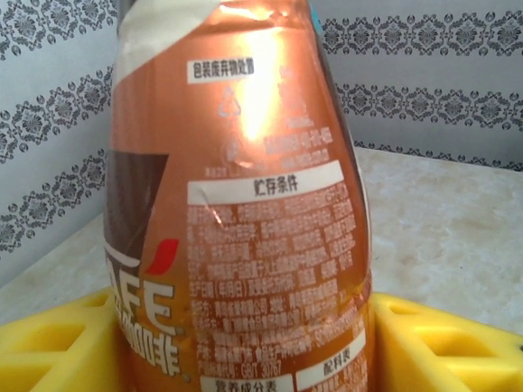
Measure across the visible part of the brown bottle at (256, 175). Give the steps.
Real size ≈ 4.9 cm
Opposite edges: (107, 175), (359, 175)
Size in the image = 359 - 107 = 252 px
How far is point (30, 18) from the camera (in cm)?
53.4
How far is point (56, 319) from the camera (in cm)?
7.3
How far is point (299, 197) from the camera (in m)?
0.060
